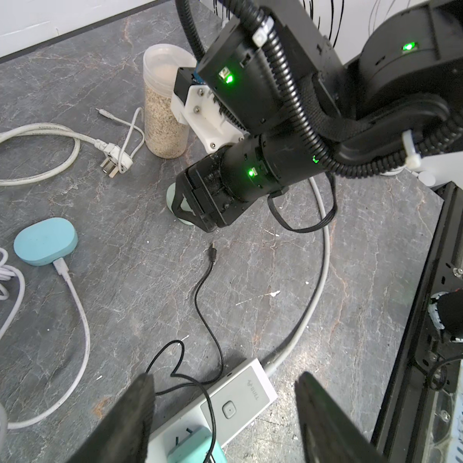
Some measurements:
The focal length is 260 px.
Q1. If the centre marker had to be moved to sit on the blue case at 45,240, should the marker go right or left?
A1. left

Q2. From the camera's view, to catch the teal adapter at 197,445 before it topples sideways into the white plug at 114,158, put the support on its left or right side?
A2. left

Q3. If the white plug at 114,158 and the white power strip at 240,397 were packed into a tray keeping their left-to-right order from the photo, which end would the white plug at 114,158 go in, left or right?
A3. left

